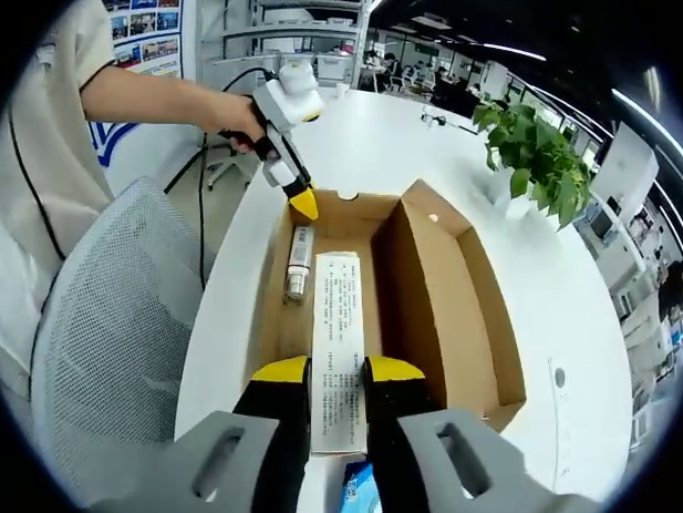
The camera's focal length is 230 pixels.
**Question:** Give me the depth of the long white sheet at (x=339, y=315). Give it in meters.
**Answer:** 0.125

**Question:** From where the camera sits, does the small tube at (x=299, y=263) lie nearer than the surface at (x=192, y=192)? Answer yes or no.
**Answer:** yes

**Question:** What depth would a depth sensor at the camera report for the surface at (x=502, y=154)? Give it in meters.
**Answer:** 0.424

